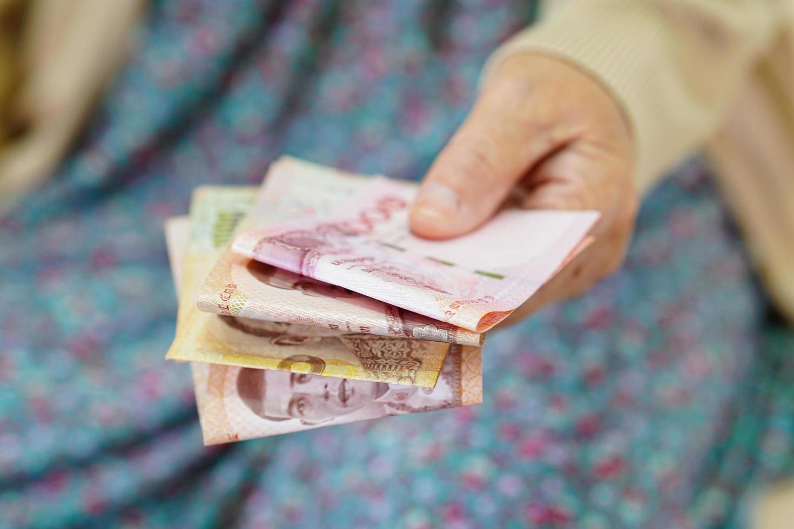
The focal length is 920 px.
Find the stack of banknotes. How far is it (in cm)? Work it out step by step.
Position in the image: (343, 300)
Opposite edges: (178, 322), (587, 239)
Size in pixels = √((587 − 178)² + (322 − 239)²) = 417 px
Physical size ≈ 11.6 cm
Depth = focal length × physical size / size in pixels = 920 × 11.6 / 417 = 25.6 cm
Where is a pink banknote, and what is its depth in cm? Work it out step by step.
Position in the image: (423, 263)
Opposite edges: (236, 244), (560, 263)
Size in pixels = √((560 − 236)² + (263 − 244)²) = 325 px
Physical size ≈ 9.4 cm
Depth = focal length × physical size / size in pixels = 920 × 9.4 / 325 = 26.6 cm
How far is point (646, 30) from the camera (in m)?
0.366
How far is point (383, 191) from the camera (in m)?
0.323
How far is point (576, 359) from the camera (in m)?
0.376
